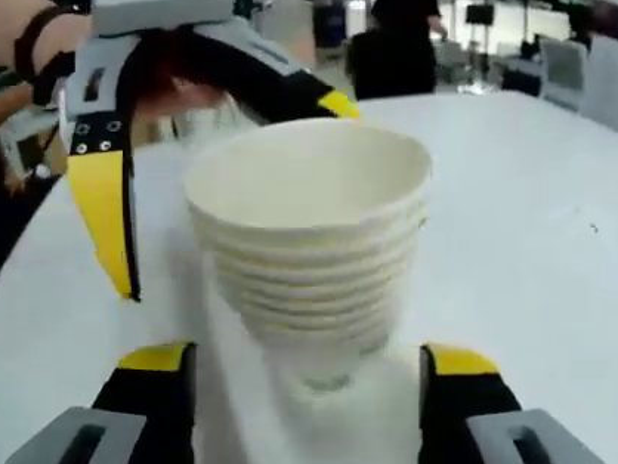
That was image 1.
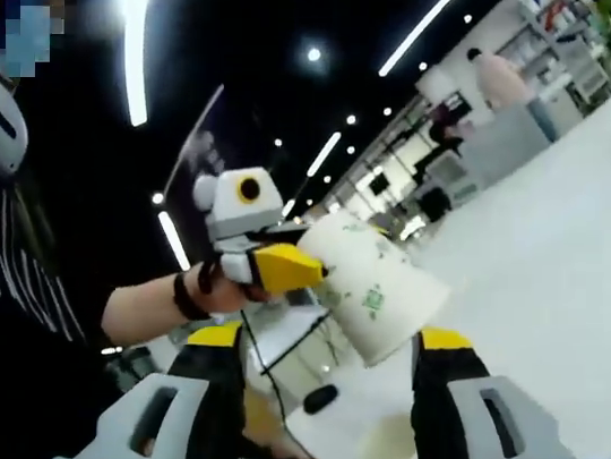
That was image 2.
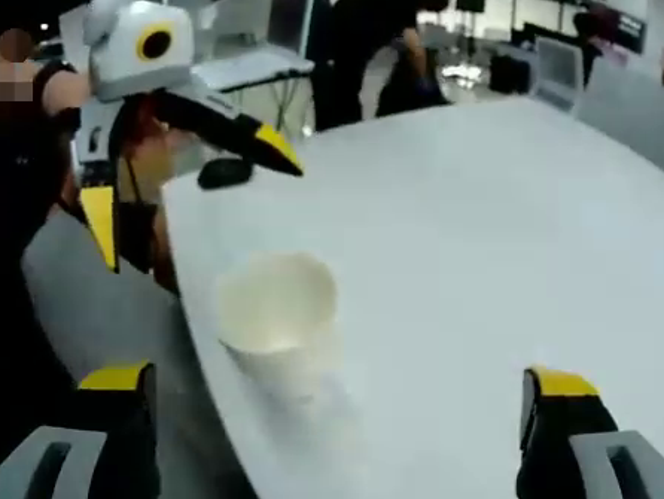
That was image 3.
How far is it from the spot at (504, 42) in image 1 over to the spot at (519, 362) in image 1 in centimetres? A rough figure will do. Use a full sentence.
The estimated distance from the spot at (519, 362) in image 1 to the spot at (504, 42) in image 1 is 545 centimeters.

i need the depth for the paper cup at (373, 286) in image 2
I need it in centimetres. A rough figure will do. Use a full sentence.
The paper cup at (373, 286) in image 2 appears at a camera distance of 12 centimeters.

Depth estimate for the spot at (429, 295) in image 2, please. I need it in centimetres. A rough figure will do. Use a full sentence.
As far as I can tell, the spot at (429, 295) in image 2 is 11 centimeters from the camera.

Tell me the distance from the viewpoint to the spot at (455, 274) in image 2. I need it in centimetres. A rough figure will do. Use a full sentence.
The camera sees the spot at (455, 274) in image 2 at a depth of 55 centimeters.

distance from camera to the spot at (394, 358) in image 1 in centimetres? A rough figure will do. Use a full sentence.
The spot at (394, 358) in image 1 appears at a camera distance of 15 centimeters.

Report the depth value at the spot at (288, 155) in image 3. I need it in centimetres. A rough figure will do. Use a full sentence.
The distance from the camera to the spot at (288, 155) in image 3 is 23 centimeters.

